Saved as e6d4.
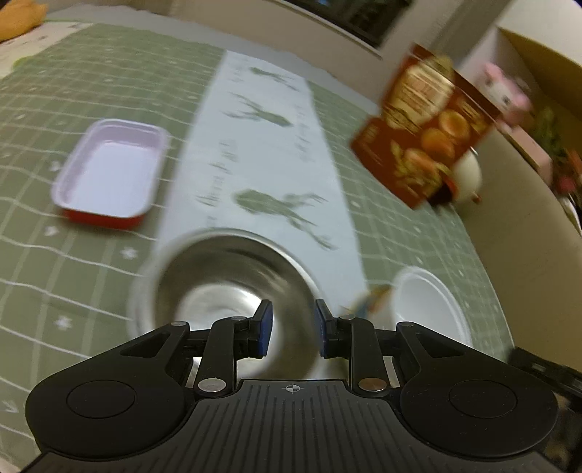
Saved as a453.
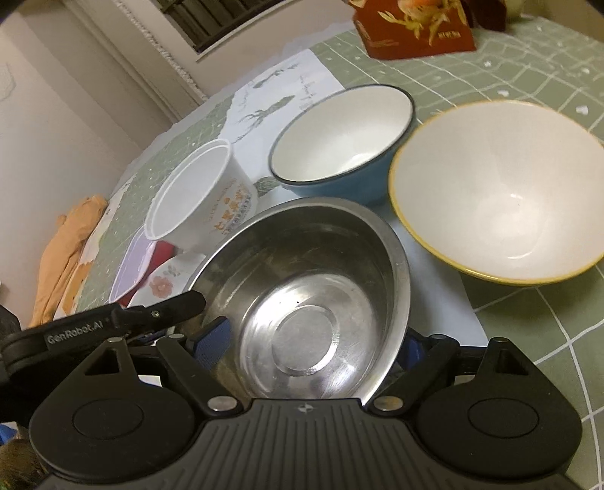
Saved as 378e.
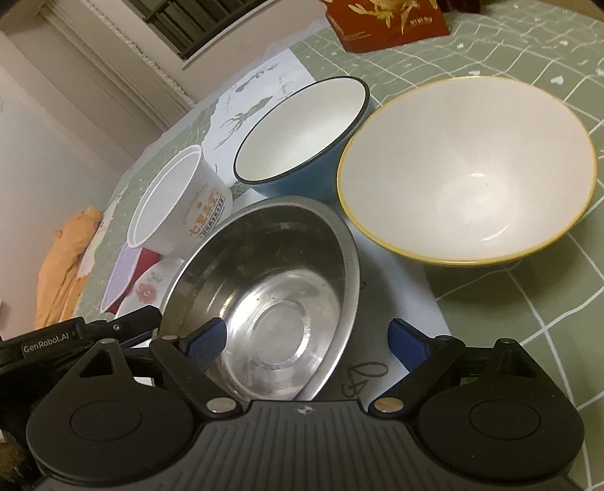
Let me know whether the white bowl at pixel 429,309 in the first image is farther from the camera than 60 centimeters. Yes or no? No
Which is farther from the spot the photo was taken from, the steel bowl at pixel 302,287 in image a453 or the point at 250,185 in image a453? The point at 250,185 in image a453 is the more distant one.
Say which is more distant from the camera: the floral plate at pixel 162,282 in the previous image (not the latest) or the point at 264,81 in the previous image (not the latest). The point at 264,81 in the previous image (not the latest) is deeper.
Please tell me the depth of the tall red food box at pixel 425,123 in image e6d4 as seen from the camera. It's roughly 54.8 centimeters from the lens.
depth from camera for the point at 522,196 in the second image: That's 15.5 centimeters.
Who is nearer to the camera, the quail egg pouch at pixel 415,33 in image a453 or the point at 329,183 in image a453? That would be the point at 329,183 in image a453.
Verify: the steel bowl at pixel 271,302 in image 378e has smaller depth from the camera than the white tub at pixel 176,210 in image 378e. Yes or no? Yes
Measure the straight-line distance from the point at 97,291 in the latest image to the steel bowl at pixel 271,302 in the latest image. About 57.6 centimeters.
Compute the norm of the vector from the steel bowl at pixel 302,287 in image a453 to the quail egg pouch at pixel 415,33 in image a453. I get 47.8 centimeters.
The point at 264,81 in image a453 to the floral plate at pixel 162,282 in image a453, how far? Best guess: 67.7 centimeters.
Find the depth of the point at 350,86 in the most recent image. Estimated at 22.3 centimeters.
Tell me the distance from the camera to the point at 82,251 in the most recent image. The camera is 97.9 centimeters from the point at 82,251 in the most recent image.
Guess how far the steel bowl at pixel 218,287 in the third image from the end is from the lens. About 27.5 centimeters from the camera.
